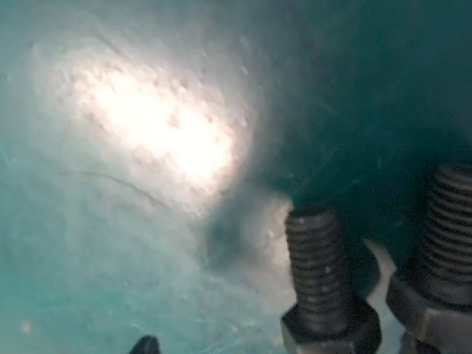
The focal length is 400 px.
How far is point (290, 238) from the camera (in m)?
0.09
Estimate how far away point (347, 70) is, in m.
0.09
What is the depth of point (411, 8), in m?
0.08
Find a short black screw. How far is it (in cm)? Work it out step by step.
Position in the image: (320, 273)
Edge pixels: (311, 207), (330, 335)
Size in pixels = √((330 − 311)² + (335 − 207)²) = 129 px
Actual size ≈ 2.8 cm
Distance = focal length × actual size / size in pixels = 400 × 2.8 / 129 = 8.7 cm
